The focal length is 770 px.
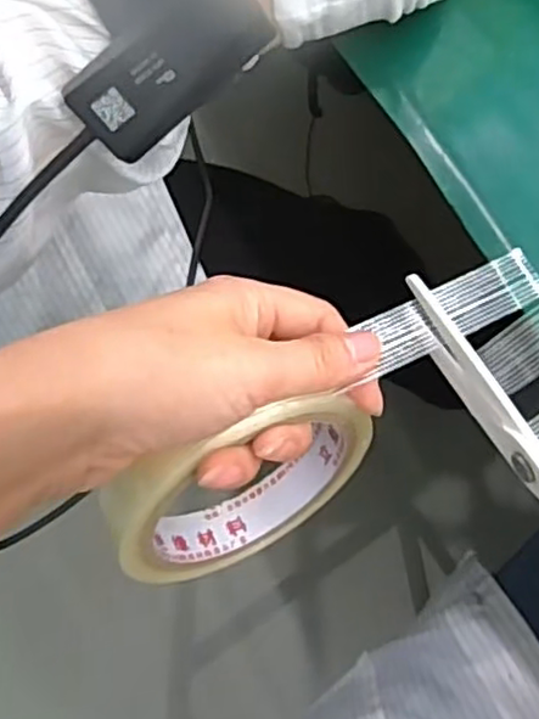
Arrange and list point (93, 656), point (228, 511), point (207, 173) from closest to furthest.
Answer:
point (228, 511)
point (207, 173)
point (93, 656)

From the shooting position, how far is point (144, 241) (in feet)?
1.617

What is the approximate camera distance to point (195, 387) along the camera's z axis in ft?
0.714

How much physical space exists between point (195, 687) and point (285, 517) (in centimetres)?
66.8

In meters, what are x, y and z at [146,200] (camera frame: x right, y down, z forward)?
(-0.078, -0.104, 0.491)

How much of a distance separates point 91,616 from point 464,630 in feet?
1.987

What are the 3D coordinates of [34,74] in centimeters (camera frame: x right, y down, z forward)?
(-7.8, -9.7, 25.6)

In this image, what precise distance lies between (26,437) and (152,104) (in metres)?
0.114

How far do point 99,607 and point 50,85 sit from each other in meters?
0.787

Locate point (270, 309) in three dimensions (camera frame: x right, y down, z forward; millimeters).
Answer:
(1, -18, 258)

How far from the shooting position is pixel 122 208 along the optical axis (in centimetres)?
49.1

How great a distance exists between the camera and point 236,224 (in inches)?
20.24

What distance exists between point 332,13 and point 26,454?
0.189m

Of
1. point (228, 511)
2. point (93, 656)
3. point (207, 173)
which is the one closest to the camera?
point (228, 511)

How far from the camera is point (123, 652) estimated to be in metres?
0.930

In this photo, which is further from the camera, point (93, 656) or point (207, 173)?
point (93, 656)

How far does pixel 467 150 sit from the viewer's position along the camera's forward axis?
11.21 inches

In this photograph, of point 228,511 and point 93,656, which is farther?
point 93,656

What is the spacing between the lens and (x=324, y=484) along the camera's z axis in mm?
311

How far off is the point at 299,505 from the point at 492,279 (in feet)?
0.388

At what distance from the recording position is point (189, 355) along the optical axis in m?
0.218

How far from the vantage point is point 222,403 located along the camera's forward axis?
223 mm
